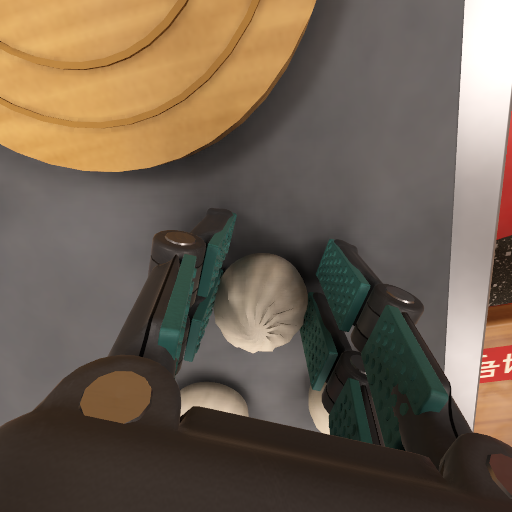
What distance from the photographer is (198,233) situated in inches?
3.82

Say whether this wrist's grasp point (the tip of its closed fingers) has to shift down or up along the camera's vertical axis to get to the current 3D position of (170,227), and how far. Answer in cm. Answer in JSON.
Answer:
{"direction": "up", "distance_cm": 2.9}

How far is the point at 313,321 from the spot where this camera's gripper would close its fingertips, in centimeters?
2.5

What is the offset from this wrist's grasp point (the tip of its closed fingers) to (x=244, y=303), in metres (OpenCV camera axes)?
(-0.011, 0.006, -0.003)

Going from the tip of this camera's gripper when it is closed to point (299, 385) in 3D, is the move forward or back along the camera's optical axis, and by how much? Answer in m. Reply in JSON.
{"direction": "forward", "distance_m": 0.054}

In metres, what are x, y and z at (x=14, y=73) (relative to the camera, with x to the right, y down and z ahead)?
(-0.084, -0.063, 0.098)

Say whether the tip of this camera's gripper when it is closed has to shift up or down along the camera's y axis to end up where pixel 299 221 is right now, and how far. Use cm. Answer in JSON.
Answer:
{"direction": "up", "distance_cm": 3.2}

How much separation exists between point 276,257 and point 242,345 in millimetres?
45

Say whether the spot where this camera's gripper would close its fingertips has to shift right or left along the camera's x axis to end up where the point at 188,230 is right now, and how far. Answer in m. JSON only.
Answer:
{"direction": "left", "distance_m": 0.040}

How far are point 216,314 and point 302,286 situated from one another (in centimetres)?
4.3

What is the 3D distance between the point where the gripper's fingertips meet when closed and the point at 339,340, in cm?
3.6

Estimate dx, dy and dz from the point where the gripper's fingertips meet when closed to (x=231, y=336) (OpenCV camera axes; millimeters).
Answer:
(-17, 23, 4)

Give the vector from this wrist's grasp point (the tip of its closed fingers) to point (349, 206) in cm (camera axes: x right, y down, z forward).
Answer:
(3.9, -3.8, 0.9)

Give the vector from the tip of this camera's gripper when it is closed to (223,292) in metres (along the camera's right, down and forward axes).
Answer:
(-0.021, 0.002, 0.004)

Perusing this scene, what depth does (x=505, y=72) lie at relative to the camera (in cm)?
12.2

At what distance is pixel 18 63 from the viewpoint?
9.7 centimetres

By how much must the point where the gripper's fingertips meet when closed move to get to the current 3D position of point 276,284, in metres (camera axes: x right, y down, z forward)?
(0.003, -0.002, -0.002)

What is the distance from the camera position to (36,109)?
10.4 cm

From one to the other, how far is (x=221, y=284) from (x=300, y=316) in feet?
0.133

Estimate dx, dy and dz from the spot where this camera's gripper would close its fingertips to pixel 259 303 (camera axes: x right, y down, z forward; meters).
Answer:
(-0.005, 0.006, -0.005)
